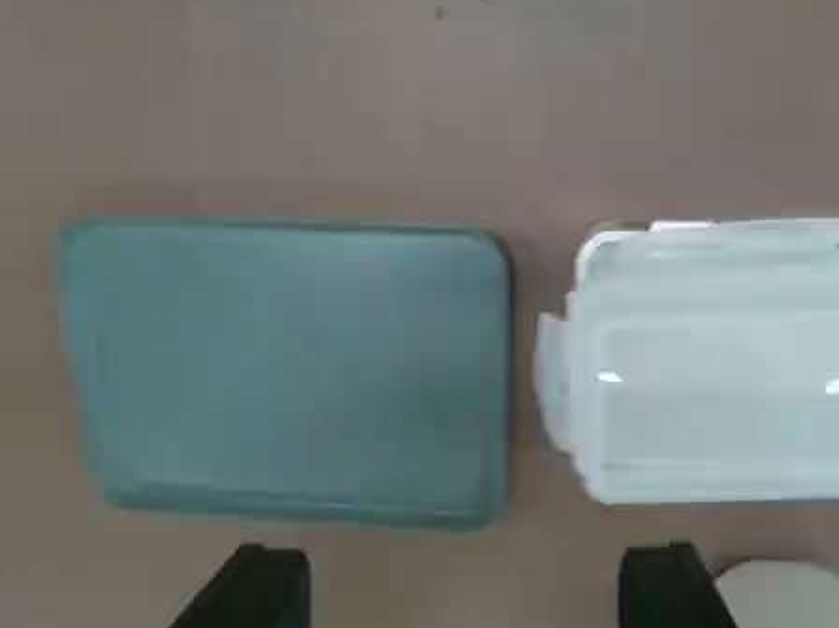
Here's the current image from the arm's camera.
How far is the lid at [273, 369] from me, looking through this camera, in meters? It's 0.574 meters away.
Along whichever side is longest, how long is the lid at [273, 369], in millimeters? It's 356 millimeters long.
